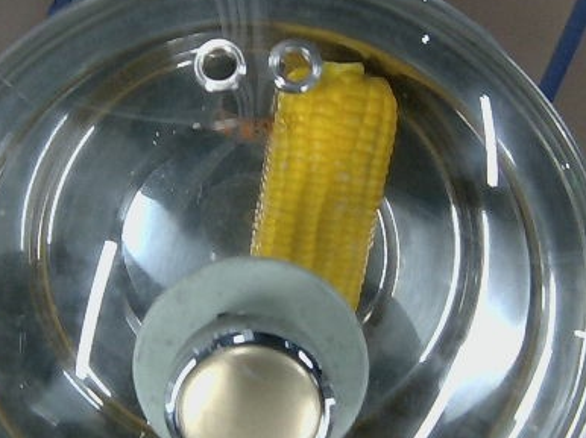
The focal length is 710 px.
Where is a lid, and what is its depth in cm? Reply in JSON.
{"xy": [91, 175], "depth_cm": 30.9}
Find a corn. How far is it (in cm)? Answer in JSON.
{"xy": [331, 143], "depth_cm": 26.3}
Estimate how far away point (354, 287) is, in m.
0.285
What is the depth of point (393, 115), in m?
0.269
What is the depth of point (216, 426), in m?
0.181
